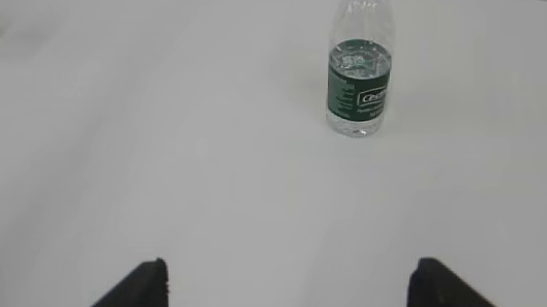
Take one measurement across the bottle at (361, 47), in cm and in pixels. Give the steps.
Real size ≈ 5.5 cm
Edge pixels: (330, 44), (392, 50)
Size in the image = sqrt((392 - 330)^2 + (50 - 44)^2) = 62 px
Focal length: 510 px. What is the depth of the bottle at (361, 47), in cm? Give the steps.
Depth = focal length * real size / size in the image = 510 * 5.5 / 62 = 45.2 cm
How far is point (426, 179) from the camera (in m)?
0.479
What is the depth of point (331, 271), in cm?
42.1
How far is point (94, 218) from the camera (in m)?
0.465
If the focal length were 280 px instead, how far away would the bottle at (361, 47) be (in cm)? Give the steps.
Depth = focal length * real size / size in the image = 280 * 5.5 / 62 = 24.8 cm
